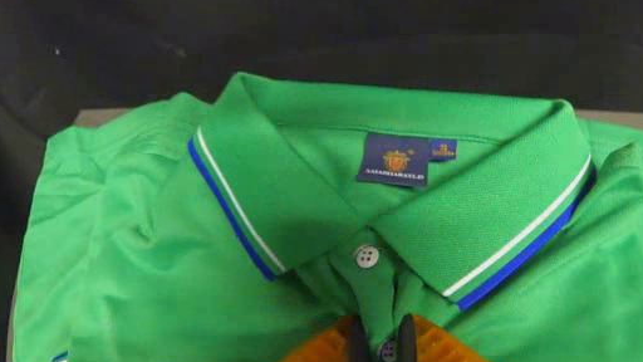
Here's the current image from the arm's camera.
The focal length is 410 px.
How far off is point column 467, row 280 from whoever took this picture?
13.8 centimetres
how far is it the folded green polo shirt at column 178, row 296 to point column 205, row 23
58.5 centimetres
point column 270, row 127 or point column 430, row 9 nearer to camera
point column 270, row 127
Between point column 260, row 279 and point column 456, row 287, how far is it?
7.7 centimetres
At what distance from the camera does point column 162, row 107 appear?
23.1 centimetres
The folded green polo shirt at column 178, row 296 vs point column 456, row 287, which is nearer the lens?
point column 456, row 287
